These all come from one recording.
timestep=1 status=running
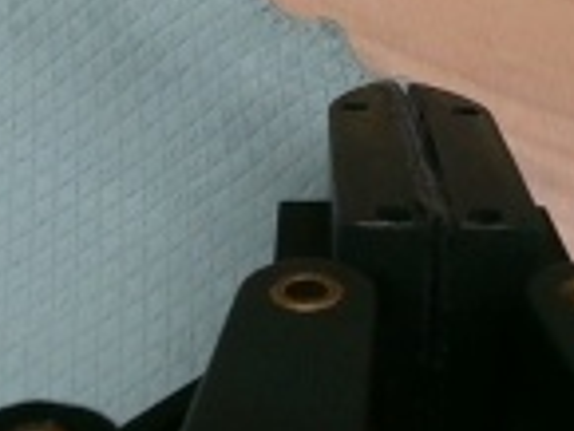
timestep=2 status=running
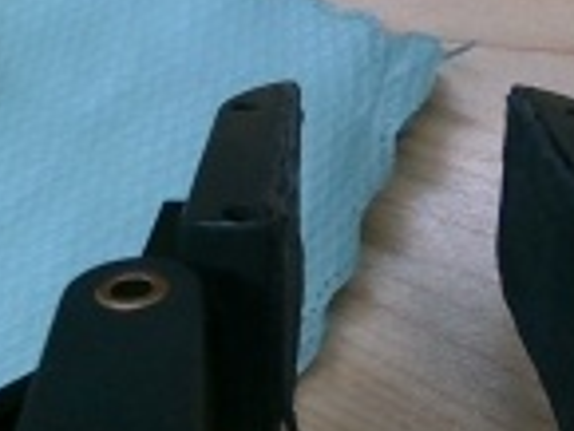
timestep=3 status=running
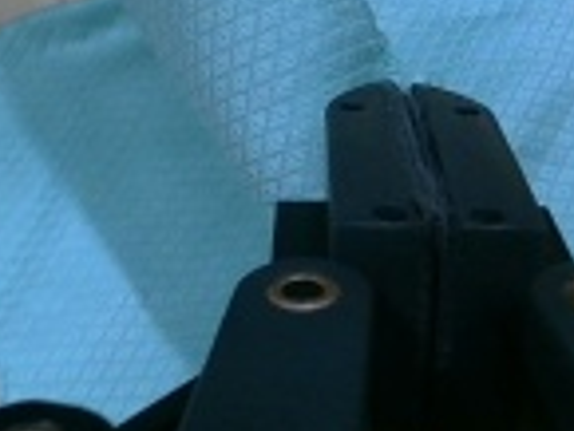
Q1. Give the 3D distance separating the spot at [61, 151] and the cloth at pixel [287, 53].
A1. 77 millimetres

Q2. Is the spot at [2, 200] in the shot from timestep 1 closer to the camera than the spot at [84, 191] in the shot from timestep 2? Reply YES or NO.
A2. YES

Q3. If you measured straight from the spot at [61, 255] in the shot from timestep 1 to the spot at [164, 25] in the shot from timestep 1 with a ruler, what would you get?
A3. 34 millimetres

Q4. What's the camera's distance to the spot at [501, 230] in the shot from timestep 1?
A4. 76 millimetres

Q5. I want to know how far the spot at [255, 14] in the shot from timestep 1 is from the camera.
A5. 113 millimetres

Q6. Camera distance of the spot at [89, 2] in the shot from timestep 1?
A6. 128 millimetres

